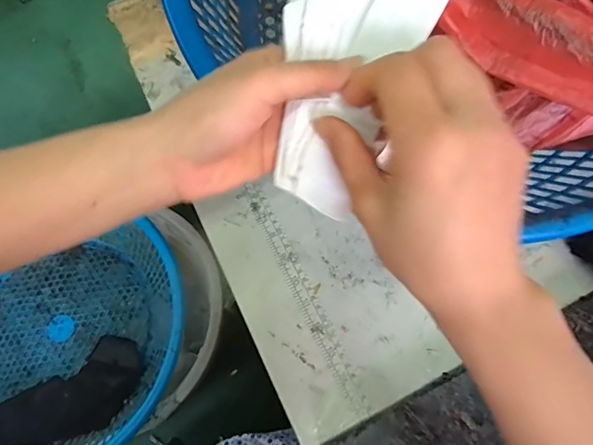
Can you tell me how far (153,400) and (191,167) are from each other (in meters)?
0.621

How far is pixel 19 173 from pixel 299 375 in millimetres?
293

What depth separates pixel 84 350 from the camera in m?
0.846

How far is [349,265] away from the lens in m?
0.446

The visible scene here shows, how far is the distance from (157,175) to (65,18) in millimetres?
1679

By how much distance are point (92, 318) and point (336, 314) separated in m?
0.647

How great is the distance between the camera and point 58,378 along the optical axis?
0.828 m

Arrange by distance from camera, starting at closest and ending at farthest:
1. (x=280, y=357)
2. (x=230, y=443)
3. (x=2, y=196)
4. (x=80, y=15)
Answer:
(x=2, y=196)
(x=280, y=357)
(x=230, y=443)
(x=80, y=15)

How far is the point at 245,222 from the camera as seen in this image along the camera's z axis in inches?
18.05

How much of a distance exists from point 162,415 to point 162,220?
38.2cm

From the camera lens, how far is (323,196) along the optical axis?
25.2cm

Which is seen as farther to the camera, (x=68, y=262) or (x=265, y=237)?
(x=68, y=262)

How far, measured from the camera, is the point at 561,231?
0.345 meters

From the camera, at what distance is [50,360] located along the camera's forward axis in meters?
0.838

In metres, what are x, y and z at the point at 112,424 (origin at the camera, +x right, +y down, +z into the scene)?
(-0.334, 0.365, 0.769)

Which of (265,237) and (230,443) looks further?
(230,443)

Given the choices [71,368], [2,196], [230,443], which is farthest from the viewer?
[71,368]

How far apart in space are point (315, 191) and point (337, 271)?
20.3cm

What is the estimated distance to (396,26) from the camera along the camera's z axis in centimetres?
23.1

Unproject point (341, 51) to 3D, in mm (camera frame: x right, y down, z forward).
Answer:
(25, -96, 241)

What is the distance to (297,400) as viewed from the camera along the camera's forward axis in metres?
0.399

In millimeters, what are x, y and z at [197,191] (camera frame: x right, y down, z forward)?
(-58, -18, 245)
